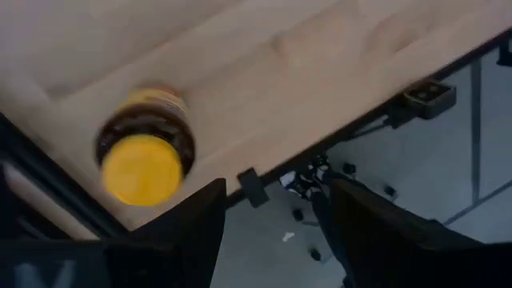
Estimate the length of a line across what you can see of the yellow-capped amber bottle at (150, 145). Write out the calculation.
Physical size ~ 6.9 cm
Edge pixels: (97, 159), (192, 135)
Size in the image = sqrt((192 - 97)**2 + (159 - 135)**2) = 98 px
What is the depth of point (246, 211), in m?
1.41
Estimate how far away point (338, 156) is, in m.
1.46
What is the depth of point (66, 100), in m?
0.26
